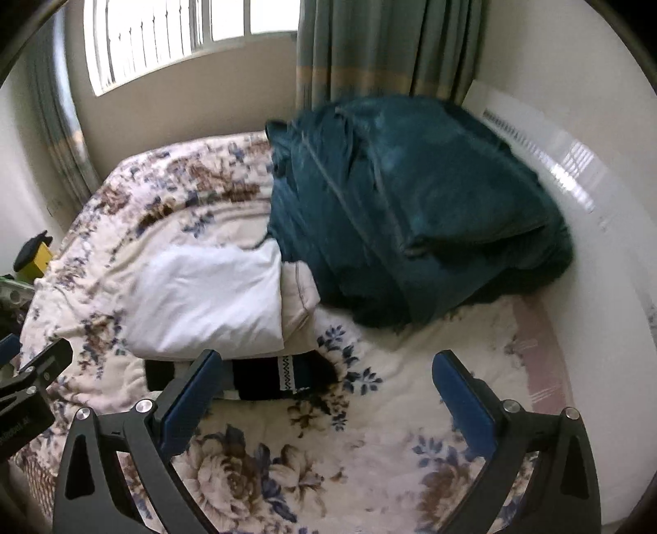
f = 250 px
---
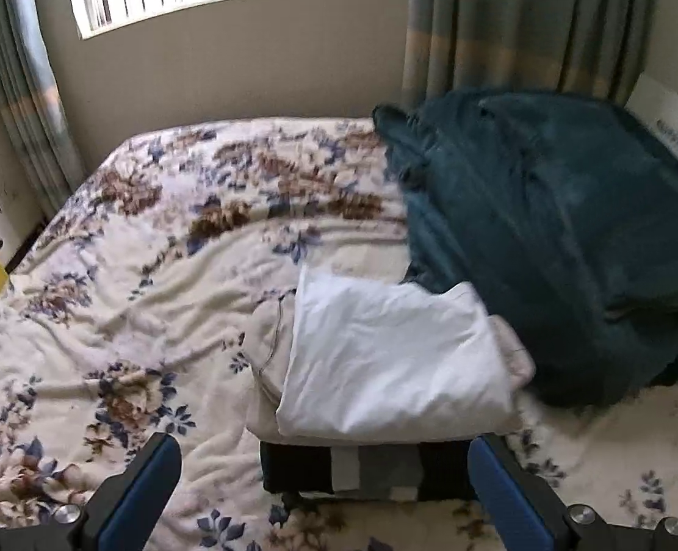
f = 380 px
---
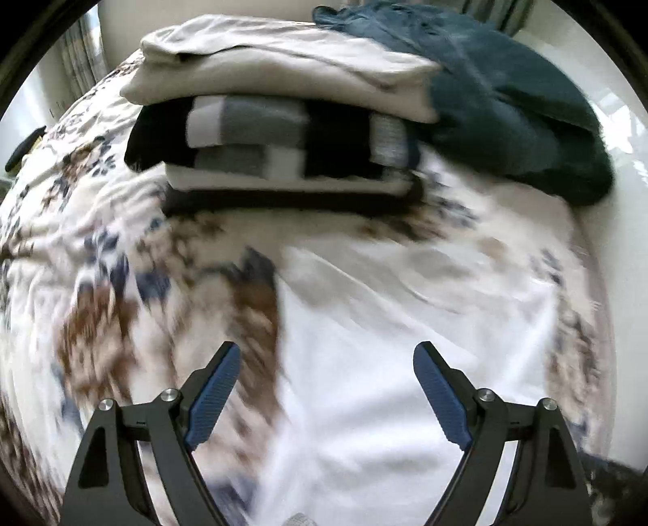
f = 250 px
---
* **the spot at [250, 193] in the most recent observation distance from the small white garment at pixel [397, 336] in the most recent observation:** 18.4 centimetres.
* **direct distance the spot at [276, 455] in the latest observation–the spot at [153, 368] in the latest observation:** 11.8 centimetres.
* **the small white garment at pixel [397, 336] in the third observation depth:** 20.6 centimetres.
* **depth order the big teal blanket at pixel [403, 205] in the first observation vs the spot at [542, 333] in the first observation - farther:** The spot at [542, 333] in the first observation.
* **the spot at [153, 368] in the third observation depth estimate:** 15.2 centimetres.
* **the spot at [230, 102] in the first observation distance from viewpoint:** 95.9 centimetres.
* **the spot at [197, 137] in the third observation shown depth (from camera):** 14.0 centimetres.
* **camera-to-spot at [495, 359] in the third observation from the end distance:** 53.9 centimetres.
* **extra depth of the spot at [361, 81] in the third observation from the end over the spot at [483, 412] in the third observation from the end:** 78.6 centimetres.
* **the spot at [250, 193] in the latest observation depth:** 21.0 centimetres.
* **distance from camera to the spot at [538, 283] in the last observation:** 26.4 centimetres.
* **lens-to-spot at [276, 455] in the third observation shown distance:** 14.6 centimetres.
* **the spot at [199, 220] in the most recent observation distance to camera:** 21.2 centimetres.
